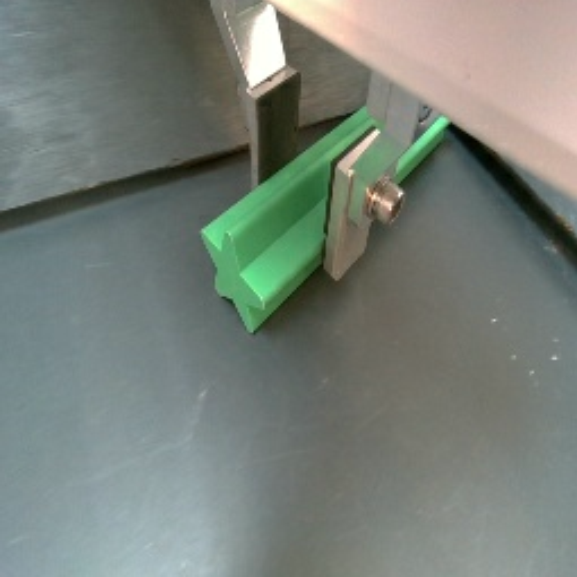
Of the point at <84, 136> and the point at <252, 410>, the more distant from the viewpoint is the point at <84, 136>.
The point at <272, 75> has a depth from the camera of 13.7 cm.
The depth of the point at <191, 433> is 11.7 cm.
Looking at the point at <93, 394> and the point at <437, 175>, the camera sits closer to the point at <93, 394>.
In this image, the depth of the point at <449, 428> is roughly 12.5 cm.
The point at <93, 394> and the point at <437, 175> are 18.1 cm apart.
